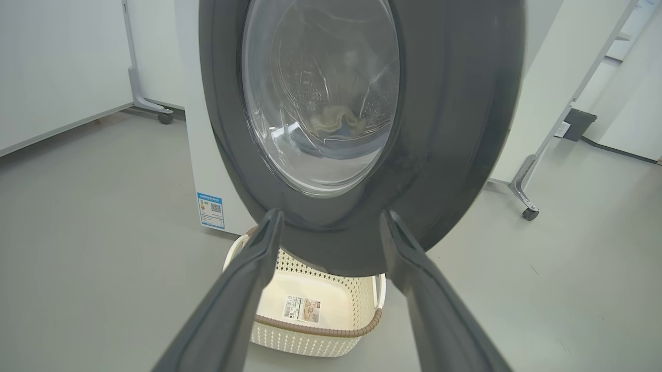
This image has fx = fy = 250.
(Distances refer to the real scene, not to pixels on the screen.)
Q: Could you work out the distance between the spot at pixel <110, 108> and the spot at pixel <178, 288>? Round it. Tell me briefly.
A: 99 centimeters or so.
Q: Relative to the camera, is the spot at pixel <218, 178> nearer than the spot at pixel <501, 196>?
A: Yep
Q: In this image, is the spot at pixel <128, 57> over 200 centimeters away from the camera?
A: Nope
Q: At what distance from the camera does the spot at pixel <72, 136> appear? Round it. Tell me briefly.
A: Approximately 99 centimeters.
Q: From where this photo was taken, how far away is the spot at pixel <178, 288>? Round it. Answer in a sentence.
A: It's about 55 centimeters away.
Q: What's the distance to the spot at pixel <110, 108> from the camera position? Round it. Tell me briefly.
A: Close to 107 centimeters.
